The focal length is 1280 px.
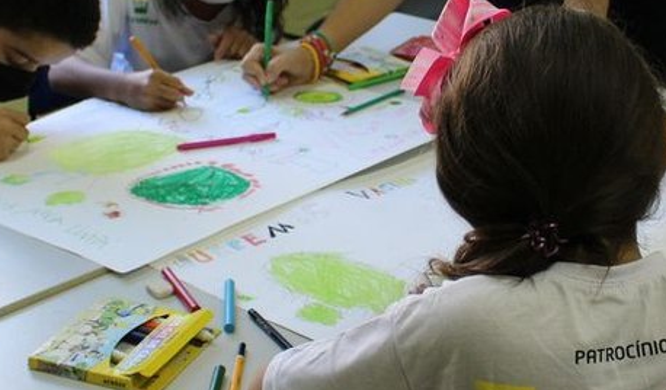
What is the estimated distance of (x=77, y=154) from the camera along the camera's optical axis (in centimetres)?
183

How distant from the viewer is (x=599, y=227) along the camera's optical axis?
1059mm

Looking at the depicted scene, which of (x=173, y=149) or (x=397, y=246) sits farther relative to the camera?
(x=173, y=149)

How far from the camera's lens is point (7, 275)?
1480 mm

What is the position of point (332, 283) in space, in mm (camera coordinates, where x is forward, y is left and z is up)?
(1441, 0, -98)

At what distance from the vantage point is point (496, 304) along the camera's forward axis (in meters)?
1.04

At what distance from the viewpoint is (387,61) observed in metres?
2.21

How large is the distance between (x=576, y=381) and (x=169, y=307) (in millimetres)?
527

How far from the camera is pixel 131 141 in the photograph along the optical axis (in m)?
1.87

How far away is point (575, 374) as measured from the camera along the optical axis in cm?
104

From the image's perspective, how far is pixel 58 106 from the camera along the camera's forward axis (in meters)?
2.49

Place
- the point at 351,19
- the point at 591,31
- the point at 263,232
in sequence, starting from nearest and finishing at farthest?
the point at 591,31
the point at 263,232
the point at 351,19

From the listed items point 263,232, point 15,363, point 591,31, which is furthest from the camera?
point 263,232

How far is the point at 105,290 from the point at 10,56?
1.90 ft

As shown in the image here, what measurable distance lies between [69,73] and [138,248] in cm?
75

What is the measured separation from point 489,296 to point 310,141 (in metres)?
0.84

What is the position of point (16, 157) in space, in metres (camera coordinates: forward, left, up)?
(1.81, 0.43, 0.05)

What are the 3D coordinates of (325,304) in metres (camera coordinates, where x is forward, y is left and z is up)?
(1.40, 0.01, -0.12)

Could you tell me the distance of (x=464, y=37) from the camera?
5.05ft

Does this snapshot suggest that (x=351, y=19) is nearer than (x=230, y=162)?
No

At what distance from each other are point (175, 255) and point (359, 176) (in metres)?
0.33

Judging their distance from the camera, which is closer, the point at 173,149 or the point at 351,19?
the point at 173,149

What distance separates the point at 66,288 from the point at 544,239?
63 centimetres
